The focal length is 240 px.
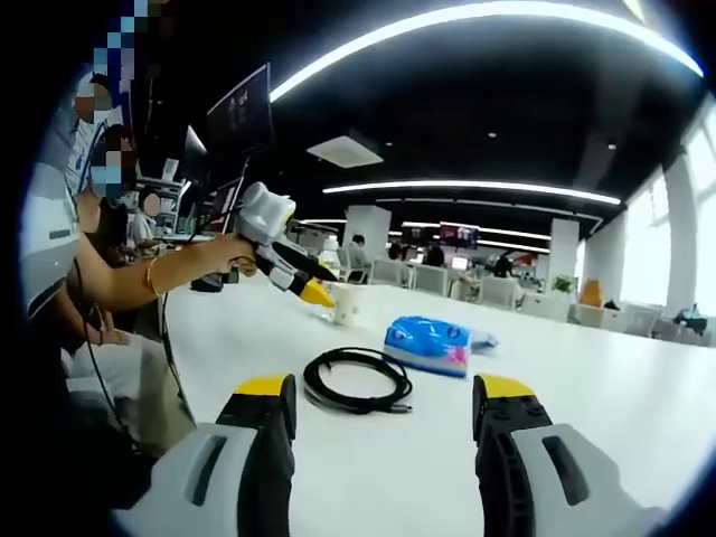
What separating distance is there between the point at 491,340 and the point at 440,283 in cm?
252.2

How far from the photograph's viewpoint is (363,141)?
3.343 metres

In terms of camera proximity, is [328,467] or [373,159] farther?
[373,159]

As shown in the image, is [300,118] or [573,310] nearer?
[573,310]

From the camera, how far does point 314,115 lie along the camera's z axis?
2829 mm

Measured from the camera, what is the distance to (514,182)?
11.158ft

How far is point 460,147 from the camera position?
308.2 cm

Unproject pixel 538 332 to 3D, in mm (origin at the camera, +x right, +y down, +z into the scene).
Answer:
(537, 205, 634)

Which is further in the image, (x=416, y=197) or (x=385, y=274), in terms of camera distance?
(x=416, y=197)

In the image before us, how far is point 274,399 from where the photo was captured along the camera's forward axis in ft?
0.251

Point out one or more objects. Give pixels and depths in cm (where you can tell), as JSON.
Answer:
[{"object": "cable", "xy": [358, 379]}, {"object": "tissue pack", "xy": [429, 342], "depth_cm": 34.8}]

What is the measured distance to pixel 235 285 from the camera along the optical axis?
2.323ft

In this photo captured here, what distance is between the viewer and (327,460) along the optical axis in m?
0.135

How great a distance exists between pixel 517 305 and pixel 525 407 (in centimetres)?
315.8

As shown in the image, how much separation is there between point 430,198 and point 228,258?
193.03 inches

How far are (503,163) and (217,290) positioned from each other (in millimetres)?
4018

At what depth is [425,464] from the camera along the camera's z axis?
140 millimetres

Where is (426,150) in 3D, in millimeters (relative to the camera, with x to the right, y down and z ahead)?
(815, -1938, 3421)
